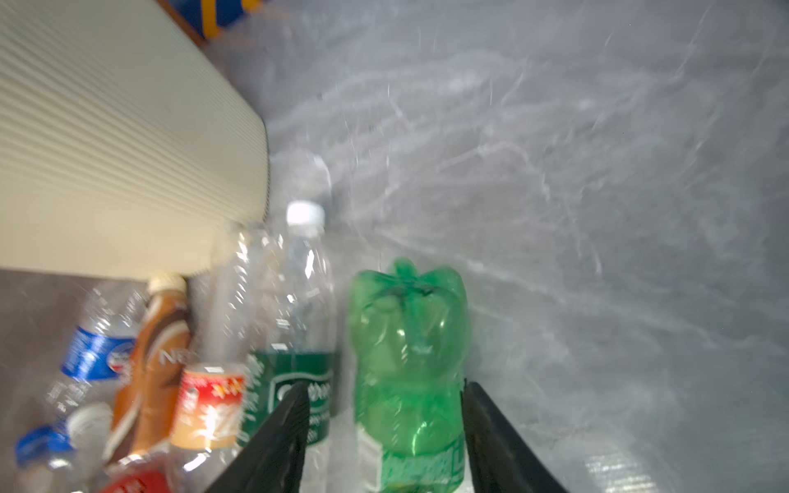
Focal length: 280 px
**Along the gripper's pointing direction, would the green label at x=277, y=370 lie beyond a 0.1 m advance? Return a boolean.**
false

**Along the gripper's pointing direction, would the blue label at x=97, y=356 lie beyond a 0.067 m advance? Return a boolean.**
true

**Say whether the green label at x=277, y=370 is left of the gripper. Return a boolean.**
true

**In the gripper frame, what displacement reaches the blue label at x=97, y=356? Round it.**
11 in left, 5 in down and 5 in forward

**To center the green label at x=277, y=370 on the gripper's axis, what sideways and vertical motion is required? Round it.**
3 in left and 3 in down

